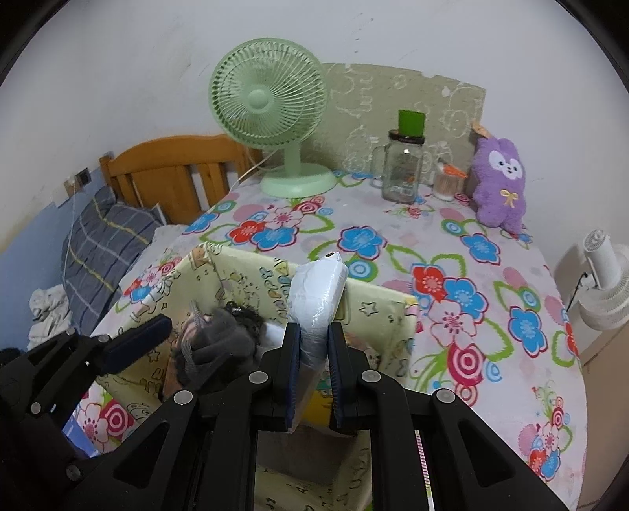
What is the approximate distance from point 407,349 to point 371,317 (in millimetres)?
52

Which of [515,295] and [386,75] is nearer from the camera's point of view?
[515,295]

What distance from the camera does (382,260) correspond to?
330 millimetres

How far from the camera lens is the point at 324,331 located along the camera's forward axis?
0.119 m

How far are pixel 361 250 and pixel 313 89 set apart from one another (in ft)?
0.878

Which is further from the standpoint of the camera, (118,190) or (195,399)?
(118,190)

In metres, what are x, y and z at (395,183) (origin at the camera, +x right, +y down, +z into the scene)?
(0.158, -0.165, 0.424)

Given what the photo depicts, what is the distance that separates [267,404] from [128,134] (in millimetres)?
1143

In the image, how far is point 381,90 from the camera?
41.8 cm

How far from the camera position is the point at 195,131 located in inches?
24.11

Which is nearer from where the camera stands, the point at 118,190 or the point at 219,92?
the point at 219,92

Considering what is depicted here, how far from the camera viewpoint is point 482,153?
377 mm

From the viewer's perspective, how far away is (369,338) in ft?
0.633

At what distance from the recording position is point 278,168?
1.819 ft

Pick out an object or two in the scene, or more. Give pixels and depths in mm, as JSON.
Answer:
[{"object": "white plastic packet", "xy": [316, 291], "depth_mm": 124}]

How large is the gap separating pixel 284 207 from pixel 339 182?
0.529 feet

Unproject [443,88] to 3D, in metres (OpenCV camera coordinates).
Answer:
(0.287, -0.398, 0.361)

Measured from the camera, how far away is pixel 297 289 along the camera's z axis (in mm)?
132
